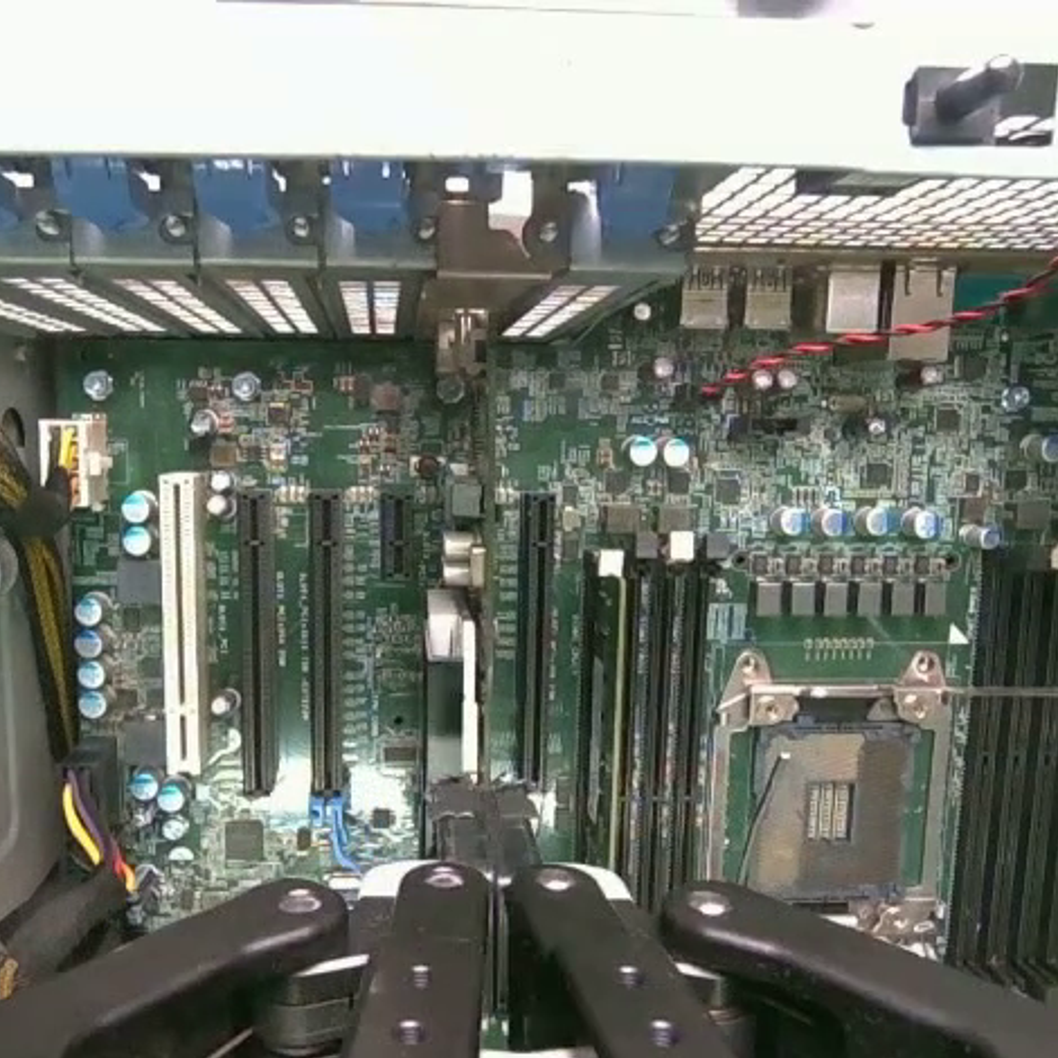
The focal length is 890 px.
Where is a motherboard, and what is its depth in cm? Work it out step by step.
Pixel: (694, 568)
Opposite edges: (78, 599), (984, 622)
Span in pixels = √((984 - 78)² + (622 - 599)²) = 906 px
Physical span ≈ 27.1 cm
Depth = focal length × physical span / span in pixels = 890 × 27.1 / 906 = 26.6 cm
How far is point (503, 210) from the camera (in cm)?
14.5
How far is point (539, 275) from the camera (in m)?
0.149
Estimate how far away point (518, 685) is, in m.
0.264
